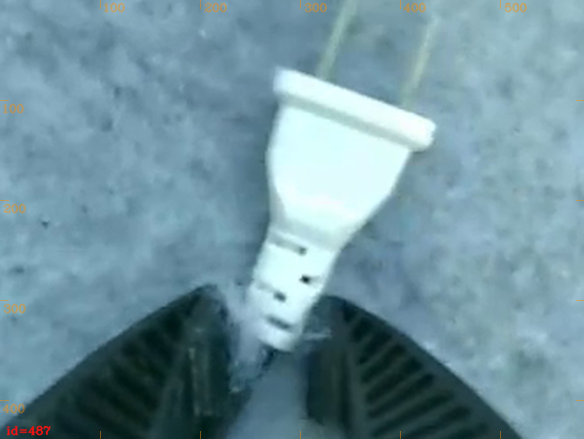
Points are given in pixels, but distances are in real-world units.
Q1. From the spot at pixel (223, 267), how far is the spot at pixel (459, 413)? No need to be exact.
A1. From the spot at pixel (223, 267) to the spot at pixel (459, 413) it is 0.04 metres.

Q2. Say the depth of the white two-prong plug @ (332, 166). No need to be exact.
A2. The camera depth at the white two-prong plug @ (332, 166) is 0.11 metres.

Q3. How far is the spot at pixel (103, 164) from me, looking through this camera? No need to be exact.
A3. The z-distance from the camera to the spot at pixel (103, 164) is 0.12 metres.

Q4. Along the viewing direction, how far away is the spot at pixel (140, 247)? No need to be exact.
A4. The distance from the camera to the spot at pixel (140, 247) is 0.12 metres.

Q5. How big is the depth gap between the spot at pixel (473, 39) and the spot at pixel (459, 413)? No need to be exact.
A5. The distance from the camera to the spot at pixel (473, 39) exceeds that to the spot at pixel (459, 413) by 0.02 metres.

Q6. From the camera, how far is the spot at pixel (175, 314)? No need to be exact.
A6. In camera coordinates, the spot at pixel (175, 314) has a depth of 0.12 metres.

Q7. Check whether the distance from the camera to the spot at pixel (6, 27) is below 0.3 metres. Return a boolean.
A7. True

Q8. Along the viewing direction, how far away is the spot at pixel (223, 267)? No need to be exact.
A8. From where the picture was taken, the spot at pixel (223, 267) is about 0.12 metres away.

